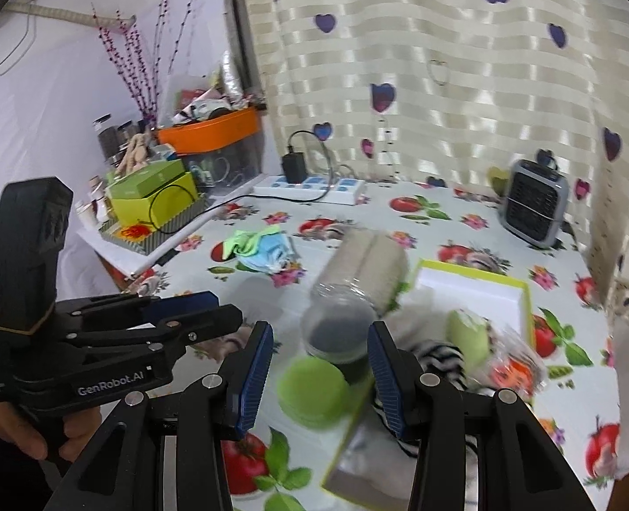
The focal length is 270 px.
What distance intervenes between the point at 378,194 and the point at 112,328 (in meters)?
0.53

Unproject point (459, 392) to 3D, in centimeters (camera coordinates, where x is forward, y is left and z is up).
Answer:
(6.7, -4.5, -4.2)

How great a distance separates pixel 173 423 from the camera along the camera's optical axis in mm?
62

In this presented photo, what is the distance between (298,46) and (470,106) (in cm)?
38.9

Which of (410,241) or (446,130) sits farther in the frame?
(446,130)

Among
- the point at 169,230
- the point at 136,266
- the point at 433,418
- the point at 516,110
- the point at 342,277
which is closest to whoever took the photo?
the point at 433,418

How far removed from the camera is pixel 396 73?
420mm

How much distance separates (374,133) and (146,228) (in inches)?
23.25

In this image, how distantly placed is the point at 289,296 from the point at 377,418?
198 mm

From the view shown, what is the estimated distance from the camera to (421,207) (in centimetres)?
49.7

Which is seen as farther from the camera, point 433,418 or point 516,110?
point 516,110

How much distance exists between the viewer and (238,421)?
66 millimetres

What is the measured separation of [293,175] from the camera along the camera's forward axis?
1.930ft

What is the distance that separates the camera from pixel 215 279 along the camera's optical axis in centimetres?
40.3

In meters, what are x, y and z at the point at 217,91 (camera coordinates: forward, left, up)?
(0.586, 0.256, 0.433)

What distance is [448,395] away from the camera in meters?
0.07

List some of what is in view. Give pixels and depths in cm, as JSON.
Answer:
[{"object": "orange tub", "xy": [209, 135], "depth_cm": 57.0}, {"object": "box", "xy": [472, 273], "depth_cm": 29.4}, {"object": "green lid", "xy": [313, 385], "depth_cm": 18.7}, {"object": "socks", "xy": [262, 247], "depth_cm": 38.8}]

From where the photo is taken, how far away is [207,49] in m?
0.61
